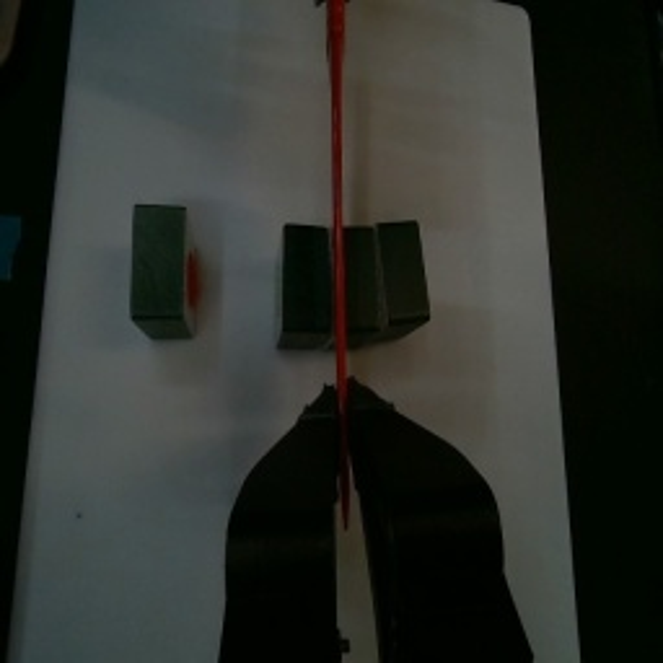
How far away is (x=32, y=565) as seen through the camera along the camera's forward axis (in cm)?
15.5

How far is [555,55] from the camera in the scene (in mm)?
238

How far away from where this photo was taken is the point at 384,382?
0.187 m

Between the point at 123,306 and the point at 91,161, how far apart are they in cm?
5.6

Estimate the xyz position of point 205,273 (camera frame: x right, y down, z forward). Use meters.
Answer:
(-0.059, -0.021, 0.185)

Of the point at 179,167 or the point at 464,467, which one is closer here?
the point at 464,467

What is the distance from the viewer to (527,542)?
183 millimetres

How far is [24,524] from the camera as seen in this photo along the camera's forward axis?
0.157 meters

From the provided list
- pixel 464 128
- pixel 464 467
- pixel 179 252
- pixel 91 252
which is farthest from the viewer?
pixel 464 128

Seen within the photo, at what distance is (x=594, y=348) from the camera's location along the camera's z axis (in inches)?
8.12

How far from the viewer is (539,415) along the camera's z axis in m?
0.195

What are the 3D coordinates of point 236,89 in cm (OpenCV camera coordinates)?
(-5.0, -9.4, 20.4)

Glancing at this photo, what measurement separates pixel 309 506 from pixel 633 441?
201mm

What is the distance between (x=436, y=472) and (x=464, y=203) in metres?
0.156

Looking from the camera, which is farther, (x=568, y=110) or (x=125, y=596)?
(x=568, y=110)

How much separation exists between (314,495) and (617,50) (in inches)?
11.44

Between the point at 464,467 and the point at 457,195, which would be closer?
the point at 464,467

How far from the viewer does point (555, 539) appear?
0.185 m

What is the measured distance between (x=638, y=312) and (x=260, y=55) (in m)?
0.227

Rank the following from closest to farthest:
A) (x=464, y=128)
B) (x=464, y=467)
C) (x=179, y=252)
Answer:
(x=464, y=467) → (x=179, y=252) → (x=464, y=128)

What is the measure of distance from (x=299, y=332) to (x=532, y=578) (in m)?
0.137

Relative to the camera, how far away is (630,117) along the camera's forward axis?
0.237m

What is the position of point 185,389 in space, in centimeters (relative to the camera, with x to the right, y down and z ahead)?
(-6.5, 1.9, 17.4)
